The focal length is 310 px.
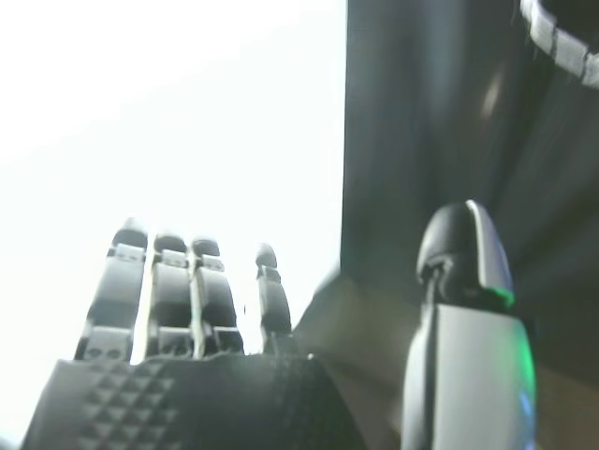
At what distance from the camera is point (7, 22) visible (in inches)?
5.48
